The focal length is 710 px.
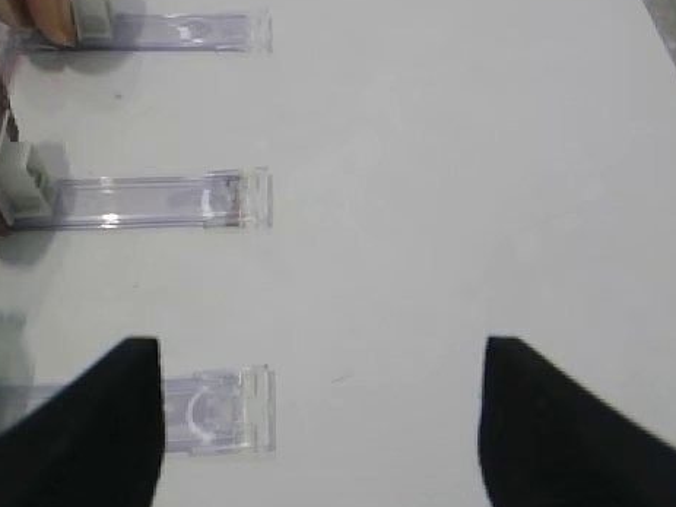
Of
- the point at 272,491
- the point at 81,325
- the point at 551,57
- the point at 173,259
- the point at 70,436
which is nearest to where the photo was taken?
the point at 70,436

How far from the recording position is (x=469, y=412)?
0.338 m

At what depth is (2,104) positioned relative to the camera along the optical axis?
0.375 m

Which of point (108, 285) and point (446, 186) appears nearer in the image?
point (108, 285)

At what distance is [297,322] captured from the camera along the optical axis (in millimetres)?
361

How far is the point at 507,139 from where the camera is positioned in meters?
0.441

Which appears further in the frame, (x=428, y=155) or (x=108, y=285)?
(x=428, y=155)

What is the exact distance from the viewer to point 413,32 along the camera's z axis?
0.497 metres

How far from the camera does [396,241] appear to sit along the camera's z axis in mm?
393

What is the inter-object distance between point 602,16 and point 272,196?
0.943 feet

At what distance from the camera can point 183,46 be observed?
478 millimetres

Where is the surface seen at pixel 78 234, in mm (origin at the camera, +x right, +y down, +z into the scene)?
(-141, -10, 385)

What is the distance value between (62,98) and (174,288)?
164 mm

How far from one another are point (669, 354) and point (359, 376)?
15.5cm

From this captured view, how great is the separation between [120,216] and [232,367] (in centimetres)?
11.4

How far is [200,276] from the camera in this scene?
37.3 cm

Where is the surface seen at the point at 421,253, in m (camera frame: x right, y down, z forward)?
(0.045, 0.000, 0.389)

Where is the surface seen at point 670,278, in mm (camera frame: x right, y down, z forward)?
(178, 13, 387)

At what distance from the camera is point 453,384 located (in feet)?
1.134

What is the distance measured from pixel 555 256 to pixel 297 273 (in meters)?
0.141

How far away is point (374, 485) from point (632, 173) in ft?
0.807

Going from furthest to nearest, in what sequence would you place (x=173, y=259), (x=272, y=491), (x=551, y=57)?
(x=551, y=57)
(x=173, y=259)
(x=272, y=491)
